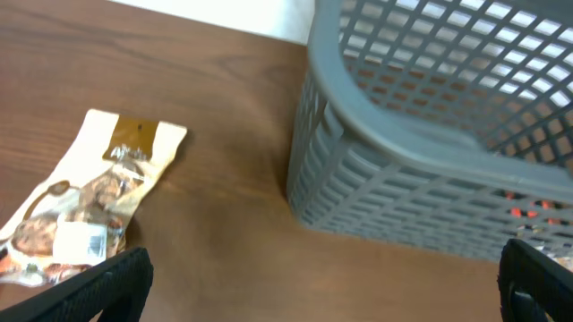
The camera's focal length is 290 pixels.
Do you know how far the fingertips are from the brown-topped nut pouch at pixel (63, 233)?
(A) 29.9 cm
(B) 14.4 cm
(A)
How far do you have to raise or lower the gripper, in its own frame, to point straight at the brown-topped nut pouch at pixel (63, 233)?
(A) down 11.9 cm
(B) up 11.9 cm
(A)
